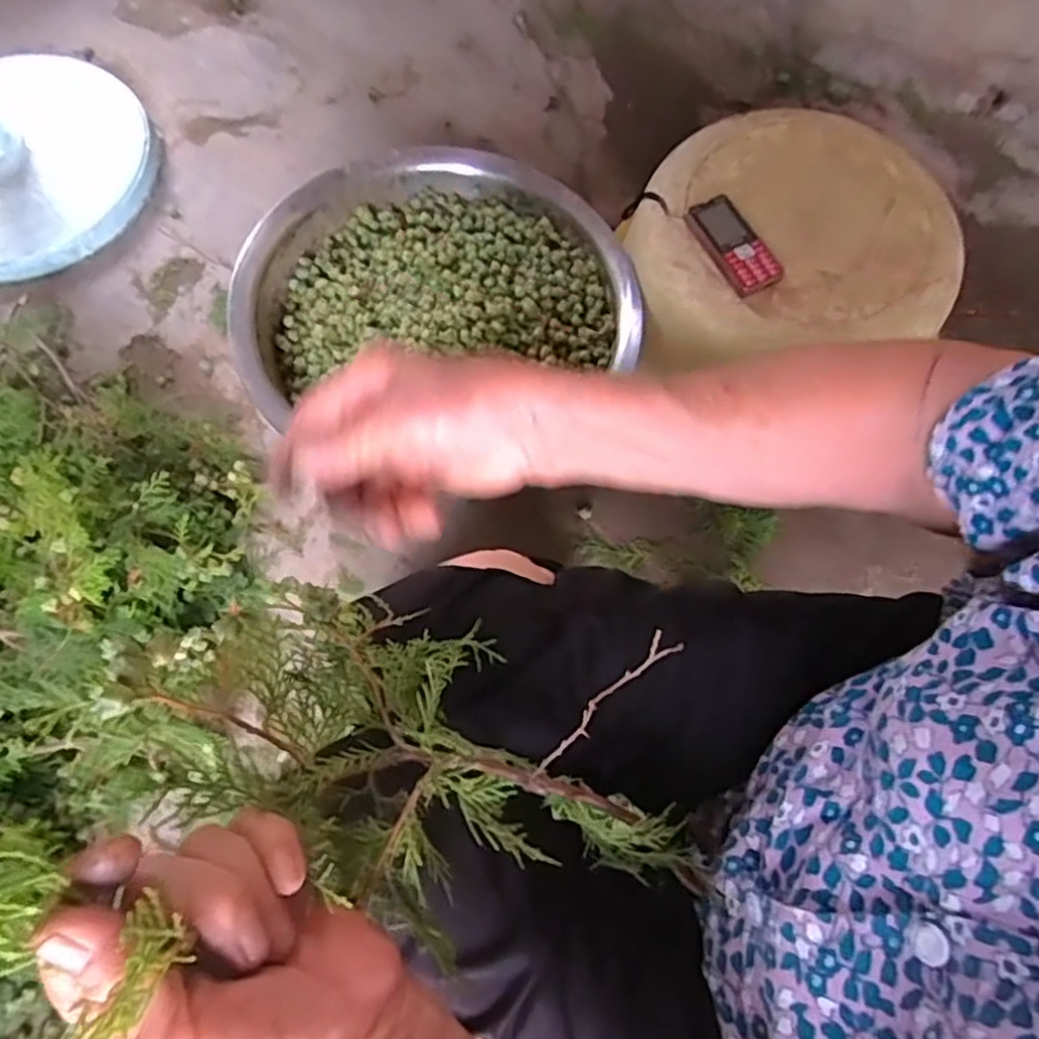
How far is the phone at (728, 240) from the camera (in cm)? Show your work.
Opposite edges: (700, 203), (765, 289)
Actual span across the line of sight: about 11.9 cm
Apparent span = sqrt((765 - 700)^2 + (289 - 203)^2) = 108 px
Focal length: about 720 px
Depth = focal length * actual span / apparent span = 720 * 11.9 / 108 = 79.3 cm
